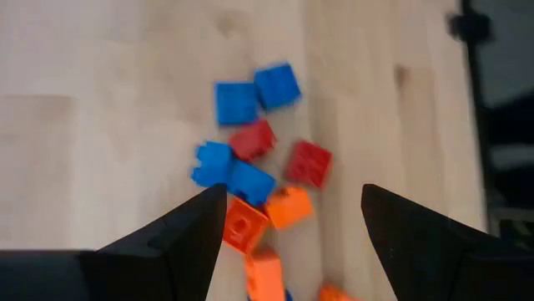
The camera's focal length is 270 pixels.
### Which horizontal side of the blue brick at <251, 184> does the robot's hand occupy in the photo?
Options: left | right
right

### Straight-line check: does the orange block at <288, 207> lie more than 0.05 m from the fingertips?
Options: No | Yes
Yes

### In the camera's frame, what displacement brings the blue brick at <251, 184> to where the blue block at <275, 79> is? Give left/right, up/down and forward/back.
Options: right by 0.019 m, up by 0.086 m, forward by 0.022 m | right by 0.019 m, down by 0.086 m, forward by 0.022 m
right by 0.019 m, up by 0.086 m, forward by 0.022 m

